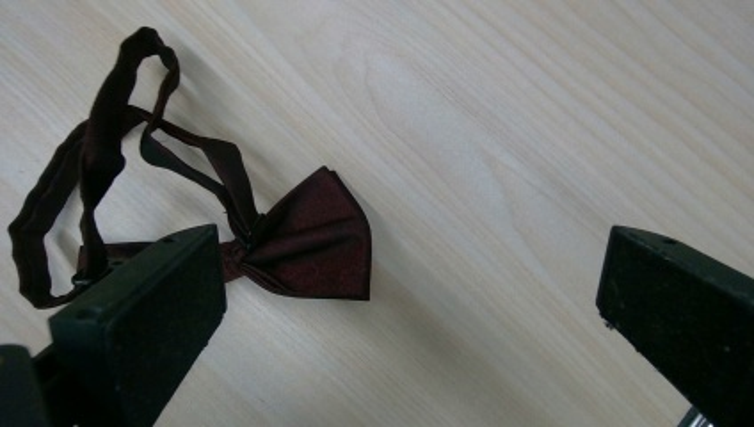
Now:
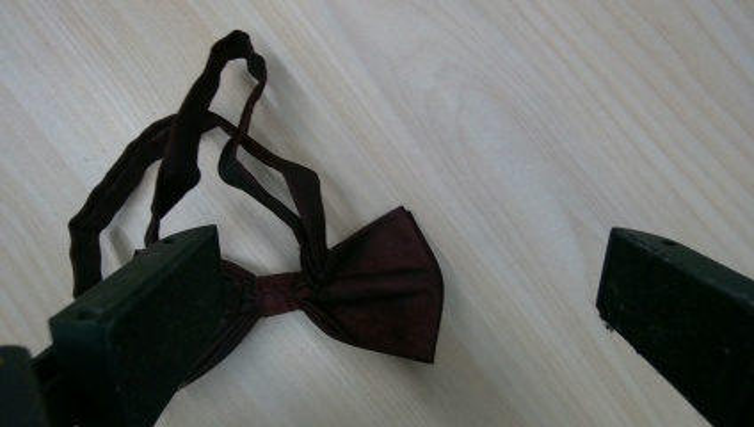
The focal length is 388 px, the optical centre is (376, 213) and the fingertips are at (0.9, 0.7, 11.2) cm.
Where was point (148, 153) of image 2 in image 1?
[79, 155]
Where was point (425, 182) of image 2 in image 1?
[345, 142]
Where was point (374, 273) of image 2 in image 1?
[304, 228]
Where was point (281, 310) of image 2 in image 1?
[227, 278]
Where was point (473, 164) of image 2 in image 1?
[387, 120]
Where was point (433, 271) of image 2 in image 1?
[358, 218]
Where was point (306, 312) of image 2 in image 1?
[247, 274]
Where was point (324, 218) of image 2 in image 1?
[250, 185]
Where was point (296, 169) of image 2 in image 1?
[214, 144]
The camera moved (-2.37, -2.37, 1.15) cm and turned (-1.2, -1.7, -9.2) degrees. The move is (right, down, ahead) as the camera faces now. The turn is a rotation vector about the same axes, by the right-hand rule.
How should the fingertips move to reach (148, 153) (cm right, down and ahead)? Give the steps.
Match in image 1: (79, 155)
Lens distortion: small
Corrected for the turn = (79, 155) rotated by (1.2, 1.7, 9.2) degrees = (109, 103)
Shift in y = 103 - 153 = -50 px
Pixels from centre = 103 - 213 = -110 px
Depth = (focal length × move down - pixels from centre × move ahead) / shift = (388 × (-2.37) - (-110) × 1.15) / (-50) = (-919.56 - (-126.5)) / (-50) = -793.06 / (-50) = 15.9 cm
Right of the camera = (x - centre x) × depth / focal length = (148 - 376) × 15.9 / 388 = -9.3 cm
Down from the camera = (y - centre y) × depth / focal length = (153 - 213) × 15.9 / 388 = -2.5 cm
Offset = (right, down, depth) - fingertips = (-9.3, -2.5, 15.9) - (0.9, 0.7, 11.2) = (-10.2, -3.2, 4.7) cm
Is that point where the fingertips would close? no
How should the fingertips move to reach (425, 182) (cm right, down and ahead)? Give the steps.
Match in image 1: (345, 142)
Lens distortion: small
Corrected for the turn = (345, 142) rotated by (1.2, 1.7, 9.2) degrees = (369, 131)
Shift in x = 369 - 425 = -56 px
Pixels from centre = 369 - 376 = -7 px
Depth = (focal length × move right - pixels from centre × move ahead) / shift = (388 × (-2.37) - (-7) × 1.15) / (-56) = (-919.56 - (-8.05)) / (-56) = -911.51 / (-56) = 16.3 cm
Right of the camera = (x - centre x) × depth / focal length = (425 - 376) × 16.3 / 388 = 2.1 cm
Down from the camera = (y - centre y) × depth / focal length = (182 - 213) × 16.3 / 388 = -1.3 cm
Offset = (right, down, depth) - fingertips = (2.1, -1.3, 16.3) - (0.9, 0.7, 11.2) = (1.2, -2.0, 5.1) cm
Is that point where the fingertips would close? no
